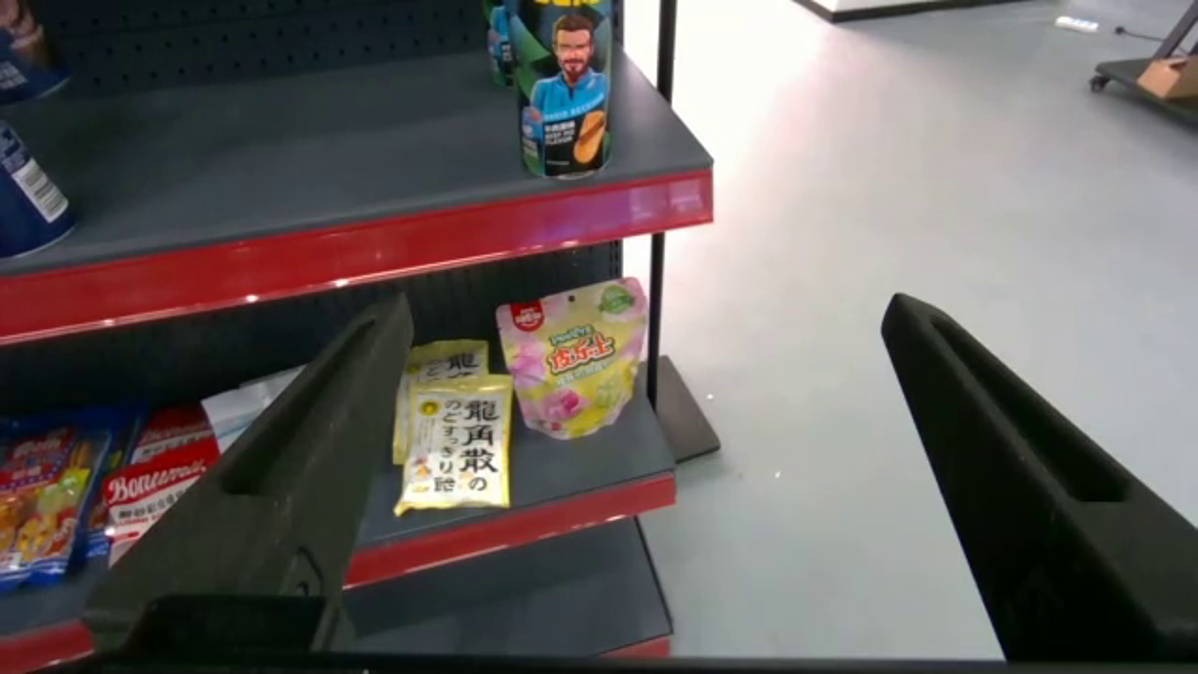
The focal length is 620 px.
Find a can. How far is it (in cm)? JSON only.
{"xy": [558, 29], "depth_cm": 38.3}
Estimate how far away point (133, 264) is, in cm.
39.8
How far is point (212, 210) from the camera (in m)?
0.432
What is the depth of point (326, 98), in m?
0.576
